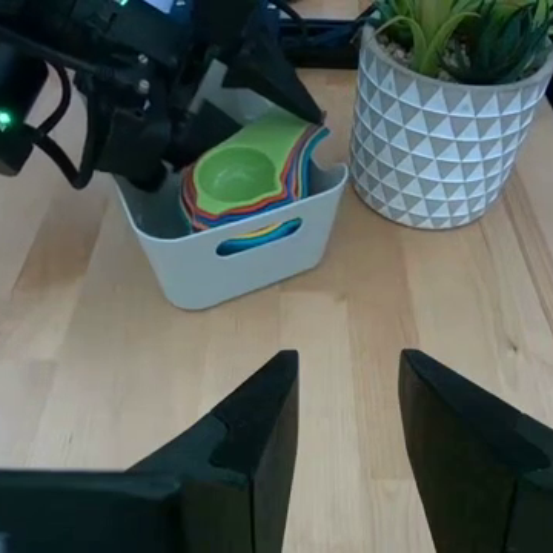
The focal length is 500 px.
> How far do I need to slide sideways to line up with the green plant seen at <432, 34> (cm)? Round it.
right 7cm
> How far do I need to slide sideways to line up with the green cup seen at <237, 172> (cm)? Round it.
left 5cm
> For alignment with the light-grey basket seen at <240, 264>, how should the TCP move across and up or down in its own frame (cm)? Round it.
left 5cm / down 4cm
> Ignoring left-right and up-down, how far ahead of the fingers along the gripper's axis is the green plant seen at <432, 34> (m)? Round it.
0.24m
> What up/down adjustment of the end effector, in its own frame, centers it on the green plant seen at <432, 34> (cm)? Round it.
up 9cm
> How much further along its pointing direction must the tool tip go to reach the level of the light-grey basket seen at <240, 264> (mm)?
200mm
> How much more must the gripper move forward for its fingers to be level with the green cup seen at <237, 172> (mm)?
227mm
